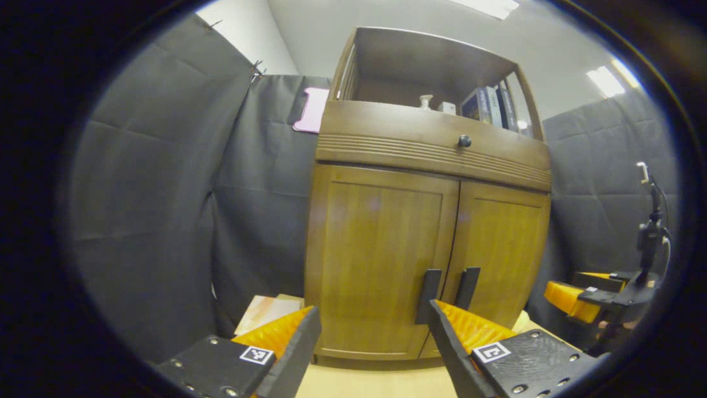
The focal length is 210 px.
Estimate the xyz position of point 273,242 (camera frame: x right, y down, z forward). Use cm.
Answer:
(-37.5, 22.6, 88.2)

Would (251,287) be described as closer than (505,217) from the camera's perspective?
No

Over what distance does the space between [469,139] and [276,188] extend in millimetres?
822

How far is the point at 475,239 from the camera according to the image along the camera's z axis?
0.36 metres

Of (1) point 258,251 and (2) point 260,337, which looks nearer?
(2) point 260,337

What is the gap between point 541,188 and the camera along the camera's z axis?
0.34 metres

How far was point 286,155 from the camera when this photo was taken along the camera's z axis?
0.94 metres

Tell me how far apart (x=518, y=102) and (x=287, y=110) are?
1059 mm

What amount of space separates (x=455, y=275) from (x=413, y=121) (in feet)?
1.21

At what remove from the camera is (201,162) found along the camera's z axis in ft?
2.31

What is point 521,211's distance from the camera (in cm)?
34.8

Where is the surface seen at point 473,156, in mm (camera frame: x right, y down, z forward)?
(242, -103, 360)

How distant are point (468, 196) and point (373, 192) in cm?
19.2

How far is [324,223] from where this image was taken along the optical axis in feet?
1.25

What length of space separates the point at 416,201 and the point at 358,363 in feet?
1.90

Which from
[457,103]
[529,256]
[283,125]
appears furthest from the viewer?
[283,125]

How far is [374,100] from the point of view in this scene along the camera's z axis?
0.79m

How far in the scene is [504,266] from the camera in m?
0.35

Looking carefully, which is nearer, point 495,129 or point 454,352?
point 454,352

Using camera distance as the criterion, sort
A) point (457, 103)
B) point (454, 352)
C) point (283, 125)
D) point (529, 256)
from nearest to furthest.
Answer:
point (454, 352) < point (529, 256) < point (457, 103) < point (283, 125)

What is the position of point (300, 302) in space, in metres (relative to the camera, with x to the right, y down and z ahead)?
(-0.204, 0.428, 0.649)

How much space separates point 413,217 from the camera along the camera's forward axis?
0.37 meters

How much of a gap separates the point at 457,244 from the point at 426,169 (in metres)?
0.18
